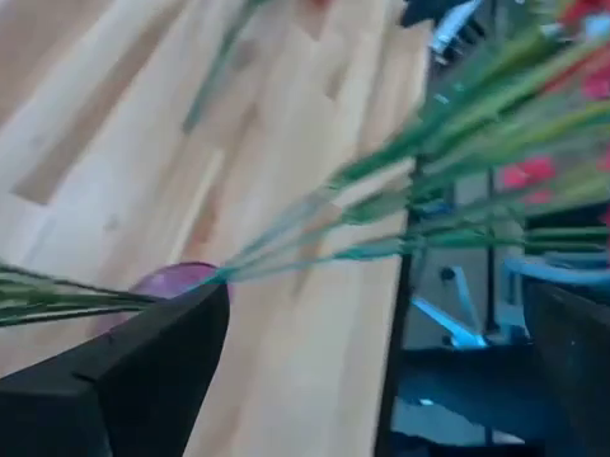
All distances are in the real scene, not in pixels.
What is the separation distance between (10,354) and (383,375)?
0.993 feet

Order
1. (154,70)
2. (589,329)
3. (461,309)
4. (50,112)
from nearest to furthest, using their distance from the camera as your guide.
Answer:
(589,329)
(50,112)
(154,70)
(461,309)

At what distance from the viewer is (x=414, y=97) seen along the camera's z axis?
1.921 ft

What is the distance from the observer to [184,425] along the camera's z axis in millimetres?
86

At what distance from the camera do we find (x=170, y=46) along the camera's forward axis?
36.7cm

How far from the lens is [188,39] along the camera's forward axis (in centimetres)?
38.0

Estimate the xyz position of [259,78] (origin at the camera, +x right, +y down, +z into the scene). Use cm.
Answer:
(-4.4, -15.1, 41.8)

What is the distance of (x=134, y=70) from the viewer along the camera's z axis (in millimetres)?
341

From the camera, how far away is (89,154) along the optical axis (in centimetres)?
30.4

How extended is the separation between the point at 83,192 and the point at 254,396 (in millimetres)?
194

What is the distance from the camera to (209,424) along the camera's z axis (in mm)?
299

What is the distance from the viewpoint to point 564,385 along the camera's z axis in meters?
0.084

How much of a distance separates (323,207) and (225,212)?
4.29 inches

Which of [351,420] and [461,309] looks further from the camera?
[461,309]

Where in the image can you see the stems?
[355,217]

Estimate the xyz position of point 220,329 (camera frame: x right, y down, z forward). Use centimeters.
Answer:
(-2.0, 2.4, 10.1)

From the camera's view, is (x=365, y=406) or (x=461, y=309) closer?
(x=365, y=406)

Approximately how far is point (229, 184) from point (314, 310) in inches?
5.36
